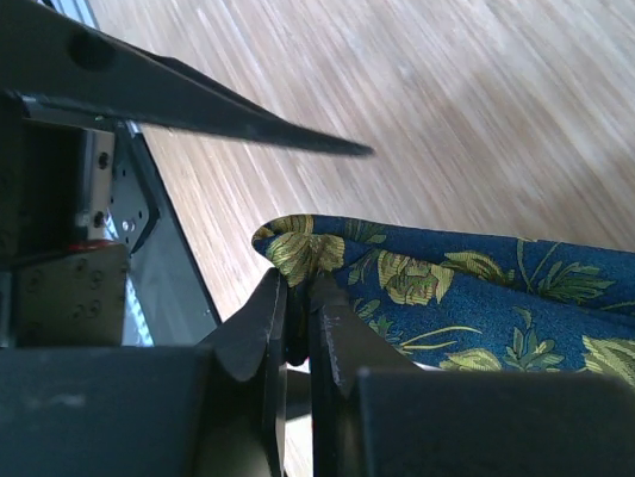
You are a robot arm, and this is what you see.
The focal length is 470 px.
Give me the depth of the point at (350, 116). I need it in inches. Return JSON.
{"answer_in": 8.0}
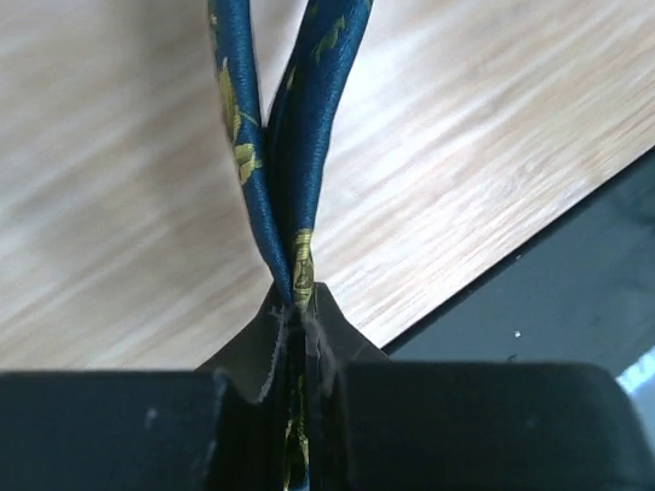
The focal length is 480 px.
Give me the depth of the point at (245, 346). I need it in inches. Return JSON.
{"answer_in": 3.6}
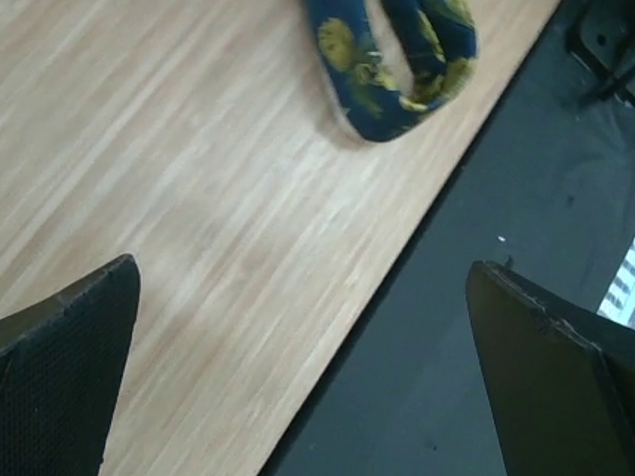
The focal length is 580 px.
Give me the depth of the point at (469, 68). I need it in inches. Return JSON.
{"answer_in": 9.9}
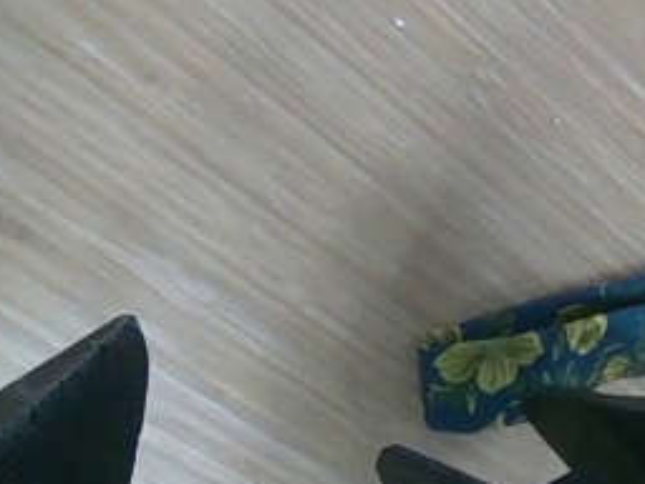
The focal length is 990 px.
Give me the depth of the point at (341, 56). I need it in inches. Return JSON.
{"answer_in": 14.8}
